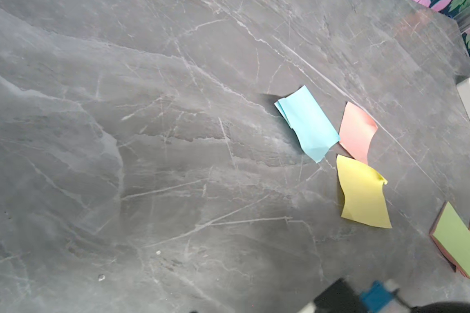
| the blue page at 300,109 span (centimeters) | 7.5 |
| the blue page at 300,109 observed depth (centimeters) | 31.7 |
